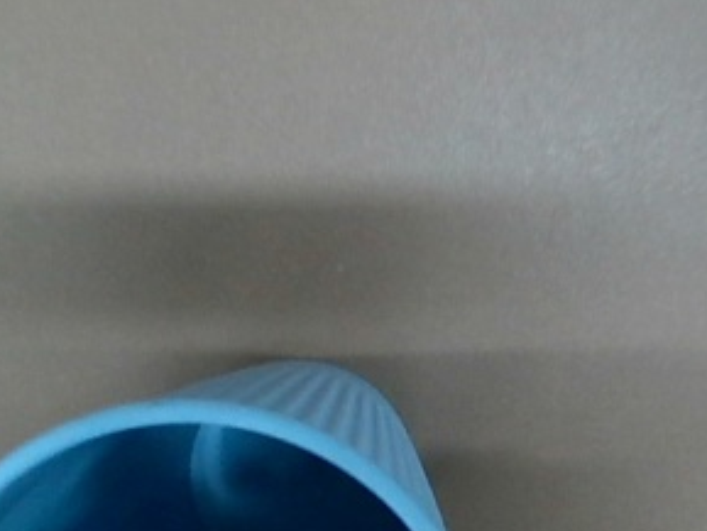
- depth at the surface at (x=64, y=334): 23.4 cm
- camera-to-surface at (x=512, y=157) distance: 22.1 cm
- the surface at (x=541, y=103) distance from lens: 21.9 cm
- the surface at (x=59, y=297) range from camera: 23.4 cm
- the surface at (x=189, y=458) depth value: 23.3 cm
